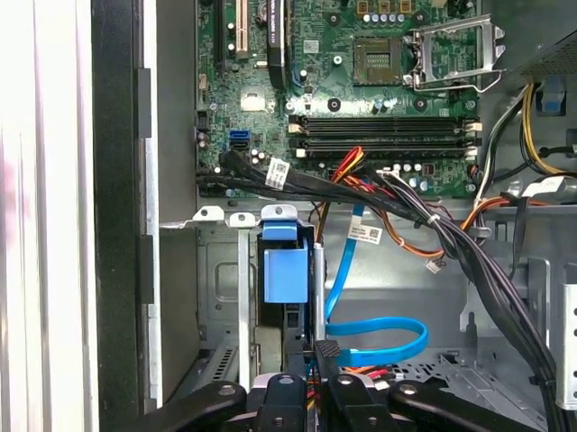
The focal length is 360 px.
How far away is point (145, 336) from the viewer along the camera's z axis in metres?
0.163

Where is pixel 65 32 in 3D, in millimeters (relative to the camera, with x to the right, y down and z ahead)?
(-98, -83, 157)

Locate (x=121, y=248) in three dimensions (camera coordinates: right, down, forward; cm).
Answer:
(-7.3, 1.3, 15.8)

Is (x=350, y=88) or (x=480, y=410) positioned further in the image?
(x=350, y=88)

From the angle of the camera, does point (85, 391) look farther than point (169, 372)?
No

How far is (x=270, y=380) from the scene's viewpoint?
0.368ft

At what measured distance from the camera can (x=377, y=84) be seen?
30.8cm

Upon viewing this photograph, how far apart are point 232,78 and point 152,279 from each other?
211 millimetres

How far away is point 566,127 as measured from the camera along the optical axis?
0.316 m

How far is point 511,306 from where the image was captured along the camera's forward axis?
215 mm

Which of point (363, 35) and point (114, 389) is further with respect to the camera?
point (363, 35)

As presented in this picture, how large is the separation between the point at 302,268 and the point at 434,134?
0.655 feet

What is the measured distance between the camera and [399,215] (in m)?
0.258

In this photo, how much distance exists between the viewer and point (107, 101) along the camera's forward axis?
0.157 m

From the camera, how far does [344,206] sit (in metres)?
0.324

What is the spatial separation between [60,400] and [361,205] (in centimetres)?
21.0

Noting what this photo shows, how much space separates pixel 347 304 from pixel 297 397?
238 millimetres

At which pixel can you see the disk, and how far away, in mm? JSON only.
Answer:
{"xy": [286, 274], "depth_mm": 173}

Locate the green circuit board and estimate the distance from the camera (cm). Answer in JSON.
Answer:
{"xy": [361, 81], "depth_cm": 30.8}
